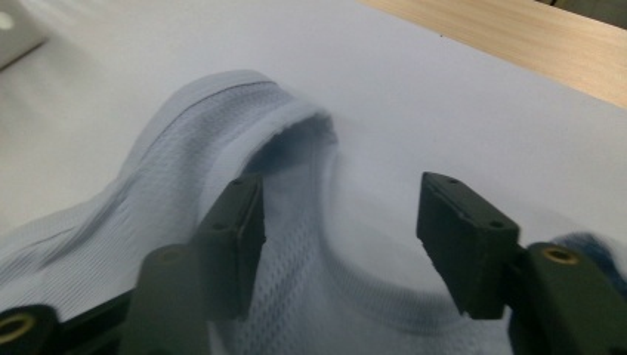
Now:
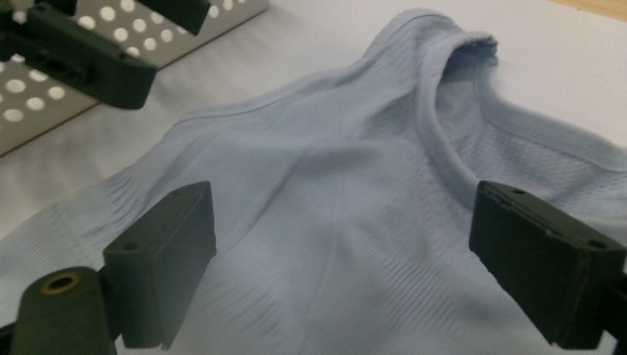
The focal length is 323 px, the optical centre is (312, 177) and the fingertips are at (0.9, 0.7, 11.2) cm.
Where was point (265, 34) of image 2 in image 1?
[34, 89]
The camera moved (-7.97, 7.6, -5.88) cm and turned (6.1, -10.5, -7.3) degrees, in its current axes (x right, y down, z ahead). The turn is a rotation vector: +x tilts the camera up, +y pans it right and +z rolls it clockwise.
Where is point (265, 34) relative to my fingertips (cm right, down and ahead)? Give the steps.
Same point in image 1: (34, 89)
Lens distortion: small
Without the rotation = (34, 89) rotated by (-6.1, 10.5, 7.3) degrees = (138, 107)
Shift in x = 138 - 265 = -127 px
Pixels from centre = 138 - 312 = -174 px
Depth = (focal length * move right - pixels from centre * move ahead) / shift = (323 * (-7.97) - (-174) * (-5.88)) / (-127) = (-2574.31 - 1023.12) / (-127) = -3597.43 / (-127) = 28.3 cm
Right of the camera = (x - centre x) * depth / focal length = (265 - 312) * 28.3 / 323 = -4.1 cm
Down from the camera = (y - centre y) * depth / focal length = (34 - 177) * 28.3 / 323 = -12.5 cm
Offset = (right, down, depth) - fingertips = (-4.1, -12.5, 28.3) - (0.9, 0.7, 11.2) = (-5.0, -13.2, 17.1) cm
Is that point where the fingertips would close? no
